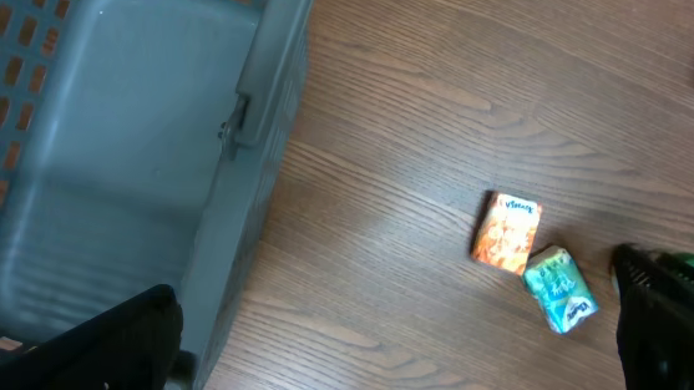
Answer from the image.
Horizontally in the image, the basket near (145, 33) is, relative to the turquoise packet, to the left.
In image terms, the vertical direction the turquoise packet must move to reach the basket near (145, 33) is up.
